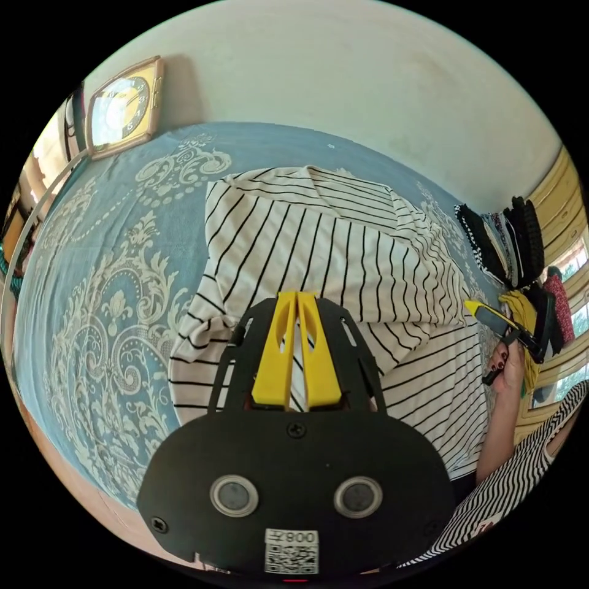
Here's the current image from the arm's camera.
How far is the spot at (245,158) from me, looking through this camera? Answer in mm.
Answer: 363 mm.
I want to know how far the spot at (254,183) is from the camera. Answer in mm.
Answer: 321 mm.
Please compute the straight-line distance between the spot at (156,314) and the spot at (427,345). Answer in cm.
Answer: 47.2 cm.
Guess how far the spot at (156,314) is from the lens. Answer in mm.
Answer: 205 mm.
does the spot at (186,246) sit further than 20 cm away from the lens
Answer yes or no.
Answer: Yes.
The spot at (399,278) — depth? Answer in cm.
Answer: 29.9 cm.
